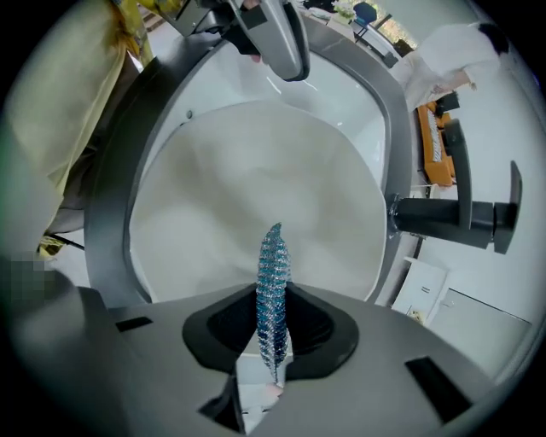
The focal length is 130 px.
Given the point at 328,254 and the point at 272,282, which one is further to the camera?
the point at 328,254

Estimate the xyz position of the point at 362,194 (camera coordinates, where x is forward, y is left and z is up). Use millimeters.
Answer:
(171, -133, 35)

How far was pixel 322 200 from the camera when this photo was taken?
211 mm

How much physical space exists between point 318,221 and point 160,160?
238 millimetres

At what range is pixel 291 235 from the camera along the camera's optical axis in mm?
213

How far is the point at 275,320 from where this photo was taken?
7.7cm

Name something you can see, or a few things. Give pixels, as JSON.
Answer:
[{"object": "faucet", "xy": [461, 218]}, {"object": "blue mesh scrubber", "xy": [273, 291]}]

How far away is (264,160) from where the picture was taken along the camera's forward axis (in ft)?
0.669

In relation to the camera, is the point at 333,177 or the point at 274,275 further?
the point at 333,177

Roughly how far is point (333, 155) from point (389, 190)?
10.8 centimetres

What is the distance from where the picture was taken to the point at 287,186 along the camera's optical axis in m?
0.221

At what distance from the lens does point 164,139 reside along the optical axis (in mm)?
104

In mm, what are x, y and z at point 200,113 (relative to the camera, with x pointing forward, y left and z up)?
(133, 99, 140)

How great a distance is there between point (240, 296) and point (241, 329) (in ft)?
0.077

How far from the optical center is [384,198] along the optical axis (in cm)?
16.0

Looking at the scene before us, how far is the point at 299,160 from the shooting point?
204 millimetres

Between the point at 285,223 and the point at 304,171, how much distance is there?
0.313 ft

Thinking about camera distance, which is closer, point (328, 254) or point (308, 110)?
point (328, 254)
